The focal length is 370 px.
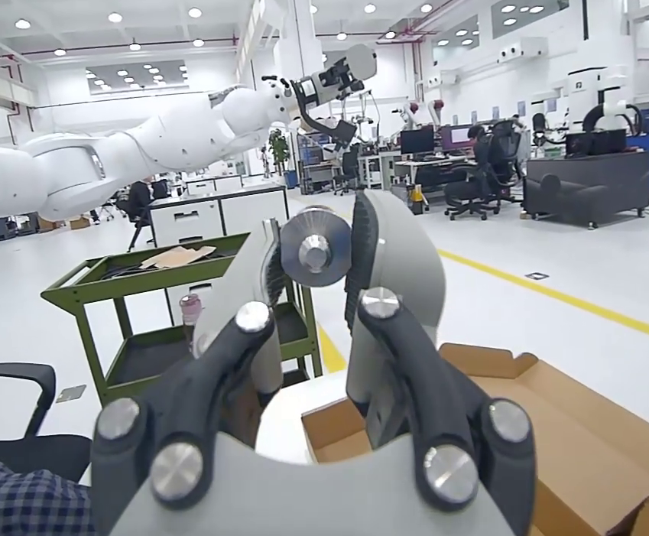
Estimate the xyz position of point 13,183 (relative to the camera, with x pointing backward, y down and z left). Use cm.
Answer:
(-44.3, -10.4, 39.6)

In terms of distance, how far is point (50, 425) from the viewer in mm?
1680

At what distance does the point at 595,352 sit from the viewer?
1.529m

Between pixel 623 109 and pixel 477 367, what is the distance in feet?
10.905

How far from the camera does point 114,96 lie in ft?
19.006

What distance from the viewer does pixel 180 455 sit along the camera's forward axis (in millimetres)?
62

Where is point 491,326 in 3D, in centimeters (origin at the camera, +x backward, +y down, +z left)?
(-187.5, 29.7, -84.5)

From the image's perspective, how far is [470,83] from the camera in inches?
223.64

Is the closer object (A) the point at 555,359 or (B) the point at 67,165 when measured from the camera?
(B) the point at 67,165

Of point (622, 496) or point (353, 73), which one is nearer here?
point (622, 496)

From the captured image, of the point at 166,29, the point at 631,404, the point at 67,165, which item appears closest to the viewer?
the point at 67,165

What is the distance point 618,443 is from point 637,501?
114 mm

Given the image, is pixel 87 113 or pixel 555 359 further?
pixel 87 113

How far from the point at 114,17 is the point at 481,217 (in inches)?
237.31

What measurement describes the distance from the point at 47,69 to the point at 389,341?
7952mm

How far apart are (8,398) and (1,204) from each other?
2022mm

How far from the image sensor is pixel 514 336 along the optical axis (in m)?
1.747

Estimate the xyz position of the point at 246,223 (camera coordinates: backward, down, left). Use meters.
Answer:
(-1.955, -0.240, 0.427)

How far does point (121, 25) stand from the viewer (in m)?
5.270

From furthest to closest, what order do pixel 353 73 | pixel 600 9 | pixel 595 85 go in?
1. pixel 600 9
2. pixel 595 85
3. pixel 353 73

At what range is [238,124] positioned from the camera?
0.577m

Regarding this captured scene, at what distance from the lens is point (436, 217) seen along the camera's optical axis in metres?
4.091

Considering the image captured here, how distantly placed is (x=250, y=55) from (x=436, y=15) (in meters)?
3.239
